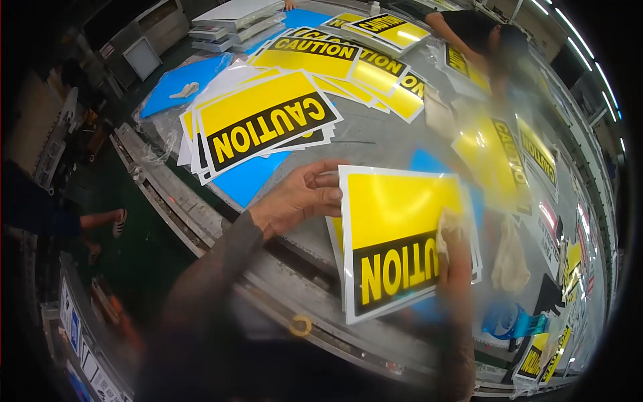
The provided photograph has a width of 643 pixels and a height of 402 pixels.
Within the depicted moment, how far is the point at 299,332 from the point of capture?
0.29 meters

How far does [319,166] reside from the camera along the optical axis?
32.1 cm

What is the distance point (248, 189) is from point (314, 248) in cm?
19.1

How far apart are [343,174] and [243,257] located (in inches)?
8.13

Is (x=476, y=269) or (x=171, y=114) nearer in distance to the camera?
(x=476, y=269)

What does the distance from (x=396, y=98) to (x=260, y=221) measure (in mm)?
498

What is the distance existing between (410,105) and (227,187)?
1.762 feet

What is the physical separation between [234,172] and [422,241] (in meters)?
0.43

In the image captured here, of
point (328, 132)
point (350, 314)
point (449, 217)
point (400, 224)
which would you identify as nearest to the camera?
point (350, 314)

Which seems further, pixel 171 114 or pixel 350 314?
pixel 171 114

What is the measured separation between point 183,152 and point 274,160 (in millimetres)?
262

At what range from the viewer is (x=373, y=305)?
309 millimetres

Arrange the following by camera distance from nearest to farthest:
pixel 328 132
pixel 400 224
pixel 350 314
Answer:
pixel 350 314 < pixel 400 224 < pixel 328 132

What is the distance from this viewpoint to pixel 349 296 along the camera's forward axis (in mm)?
288

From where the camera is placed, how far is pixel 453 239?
0.35 meters

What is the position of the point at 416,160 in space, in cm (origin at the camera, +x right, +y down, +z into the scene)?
(24.3, -10.2, 44.6)

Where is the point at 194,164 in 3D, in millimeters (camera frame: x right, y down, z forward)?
(-303, -96, 445)

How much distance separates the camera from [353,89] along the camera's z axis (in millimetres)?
513

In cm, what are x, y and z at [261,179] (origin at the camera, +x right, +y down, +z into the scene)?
(-11.8, -5.1, 44.0)

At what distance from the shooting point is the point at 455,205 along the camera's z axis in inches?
15.43

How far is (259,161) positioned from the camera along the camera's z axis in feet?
1.49

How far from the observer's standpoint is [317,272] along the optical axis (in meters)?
0.43
